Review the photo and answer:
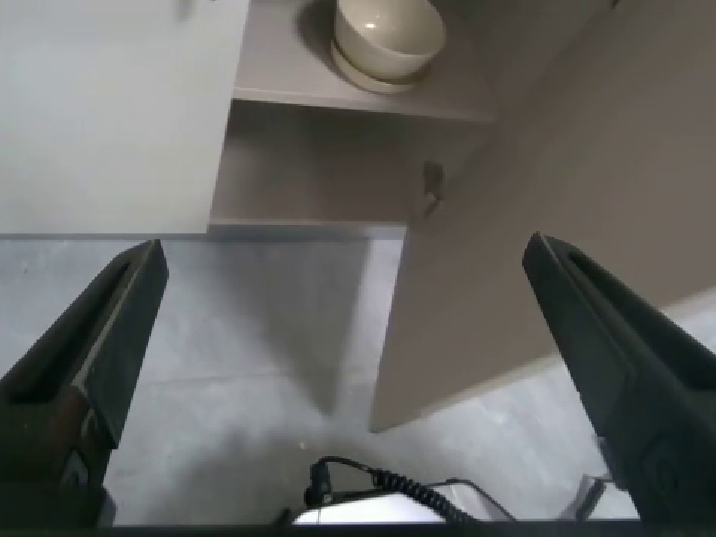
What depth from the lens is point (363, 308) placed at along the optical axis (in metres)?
0.95

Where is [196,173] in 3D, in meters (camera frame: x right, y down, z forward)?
(-0.216, -0.126, 0.622)

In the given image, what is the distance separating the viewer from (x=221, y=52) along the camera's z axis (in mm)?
463

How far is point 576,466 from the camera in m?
0.98

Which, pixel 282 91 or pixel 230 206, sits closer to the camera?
pixel 282 91

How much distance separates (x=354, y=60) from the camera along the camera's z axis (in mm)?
600

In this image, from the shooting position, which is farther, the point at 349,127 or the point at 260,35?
the point at 349,127

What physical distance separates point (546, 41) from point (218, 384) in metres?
0.69

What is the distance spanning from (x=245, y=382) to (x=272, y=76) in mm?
492

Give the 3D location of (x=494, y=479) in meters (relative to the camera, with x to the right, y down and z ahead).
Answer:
(0.248, 0.388, 0.898)

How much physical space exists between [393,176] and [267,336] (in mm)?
386

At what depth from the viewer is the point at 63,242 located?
0.77 meters

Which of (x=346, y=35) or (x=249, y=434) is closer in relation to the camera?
(x=346, y=35)

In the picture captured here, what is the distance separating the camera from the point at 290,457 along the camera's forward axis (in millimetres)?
776

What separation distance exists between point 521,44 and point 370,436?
65.2 centimetres

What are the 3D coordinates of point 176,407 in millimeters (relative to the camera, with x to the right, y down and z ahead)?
(-292, 224, 741)

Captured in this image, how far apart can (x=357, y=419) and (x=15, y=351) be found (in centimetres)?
56.2

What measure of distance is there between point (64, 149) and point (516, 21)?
2.020 feet

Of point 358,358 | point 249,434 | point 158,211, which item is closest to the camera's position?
point 158,211

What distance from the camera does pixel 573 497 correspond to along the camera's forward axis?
0.95 metres

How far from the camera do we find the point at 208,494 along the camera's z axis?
70.5 centimetres

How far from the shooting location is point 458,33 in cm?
75.8

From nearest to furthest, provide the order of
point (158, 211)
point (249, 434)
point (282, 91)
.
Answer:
1. point (282, 91)
2. point (158, 211)
3. point (249, 434)
